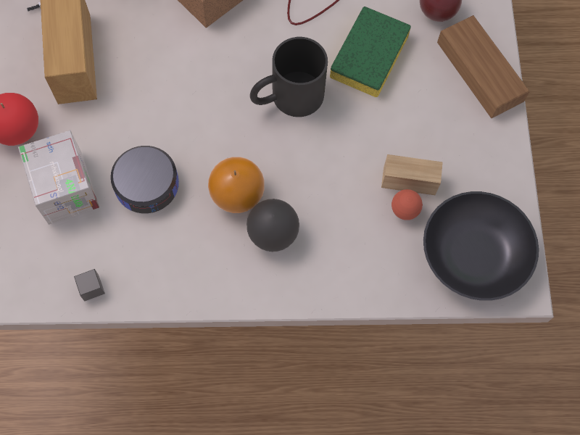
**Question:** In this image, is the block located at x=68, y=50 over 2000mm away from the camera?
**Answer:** nope

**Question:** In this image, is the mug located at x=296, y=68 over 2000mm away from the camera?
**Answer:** nope

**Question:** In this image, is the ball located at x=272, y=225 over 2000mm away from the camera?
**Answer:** nope

